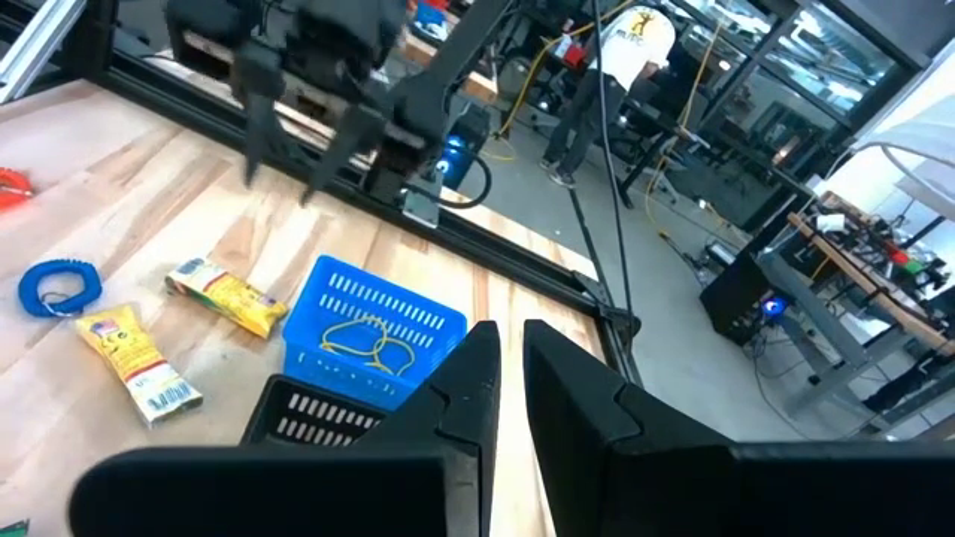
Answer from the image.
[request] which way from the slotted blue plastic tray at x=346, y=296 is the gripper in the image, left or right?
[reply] Right
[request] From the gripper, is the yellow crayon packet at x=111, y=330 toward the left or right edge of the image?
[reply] Left
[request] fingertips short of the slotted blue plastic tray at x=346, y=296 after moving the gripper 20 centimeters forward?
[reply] Yep
